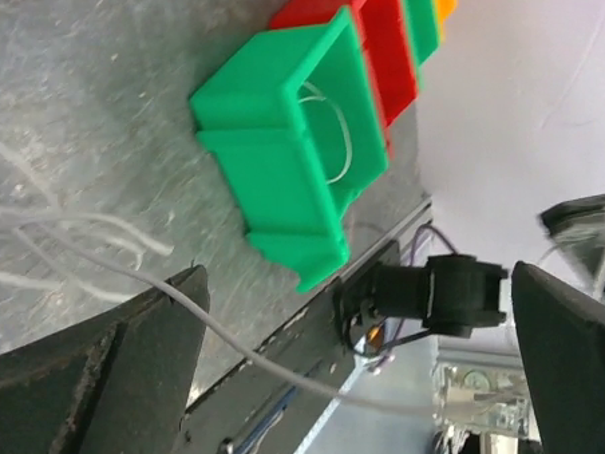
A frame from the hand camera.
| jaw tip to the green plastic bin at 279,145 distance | 18.9 cm. |
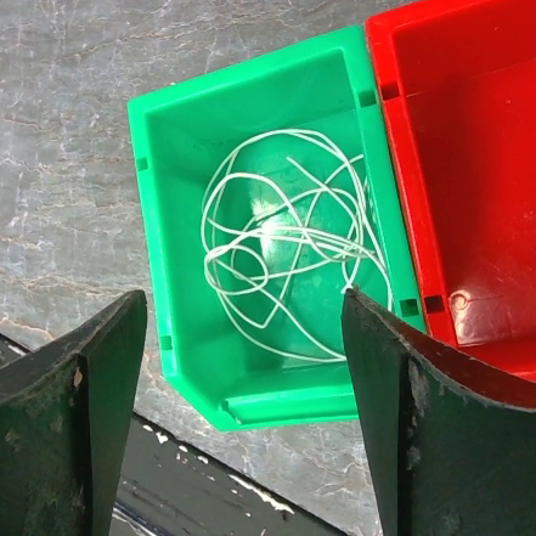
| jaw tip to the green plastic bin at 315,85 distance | 13.4 cm. |
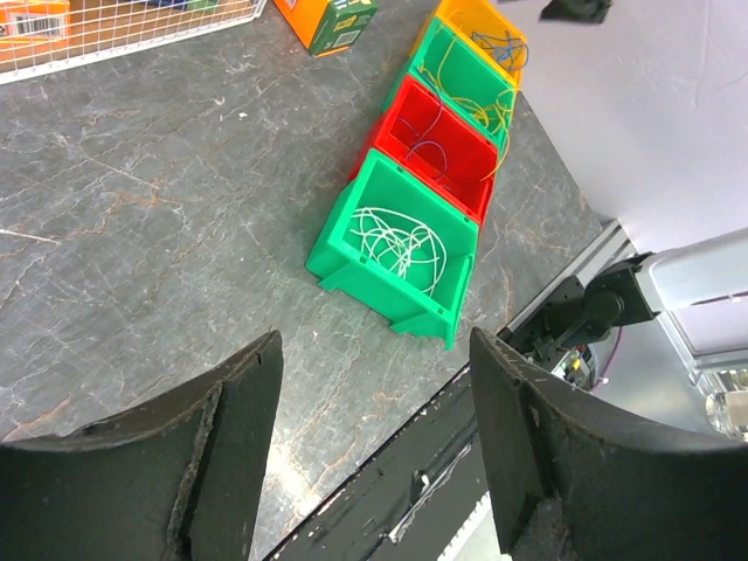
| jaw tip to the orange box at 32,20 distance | 39.0 cm. |
